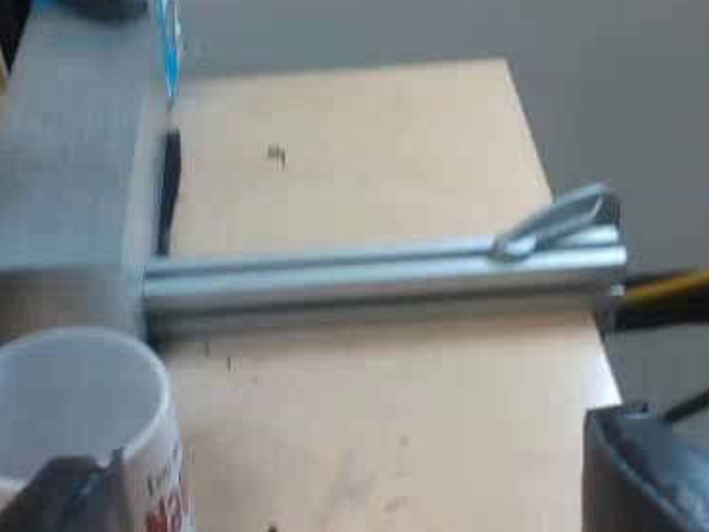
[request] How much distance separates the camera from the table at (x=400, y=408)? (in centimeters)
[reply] From where the picture was taken, the table at (x=400, y=408) is about 56.0 cm away.
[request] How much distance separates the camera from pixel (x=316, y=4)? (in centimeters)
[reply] In camera coordinates, pixel (x=316, y=4) has a depth of 141.1 cm.
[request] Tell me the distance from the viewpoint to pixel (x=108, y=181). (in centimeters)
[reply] Pixel (x=108, y=181) lies at roughly 57.3 cm from the camera.
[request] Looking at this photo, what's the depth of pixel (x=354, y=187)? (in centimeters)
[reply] Pixel (x=354, y=187) sits 71.0 cm from the camera.
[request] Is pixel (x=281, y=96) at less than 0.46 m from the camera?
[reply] No.
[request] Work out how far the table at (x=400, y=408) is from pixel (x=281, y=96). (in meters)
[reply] The vector from the table at (x=400, y=408) to pixel (x=281, y=96) has a length of 0.310 m.
